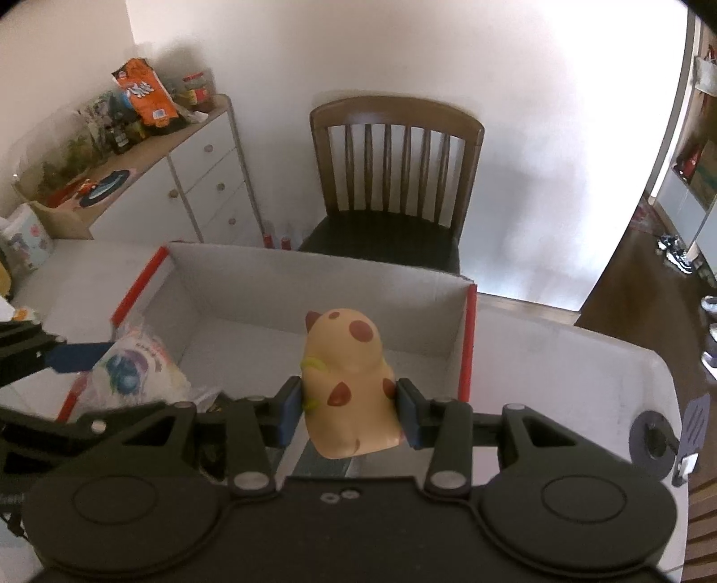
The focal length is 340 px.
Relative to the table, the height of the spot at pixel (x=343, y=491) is 226 mm.
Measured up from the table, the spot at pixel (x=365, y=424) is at 162 mm.
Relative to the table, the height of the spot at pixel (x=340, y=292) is 75 mm.
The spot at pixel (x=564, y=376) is 0 mm above the table.
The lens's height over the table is 290 mm.
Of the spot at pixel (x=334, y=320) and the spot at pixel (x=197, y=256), the spot at pixel (x=197, y=256) is lower.
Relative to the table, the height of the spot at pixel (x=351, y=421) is 163 mm.
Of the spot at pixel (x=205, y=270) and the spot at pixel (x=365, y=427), the spot at pixel (x=365, y=427) is higher.
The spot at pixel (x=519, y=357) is 0 mm above the table.
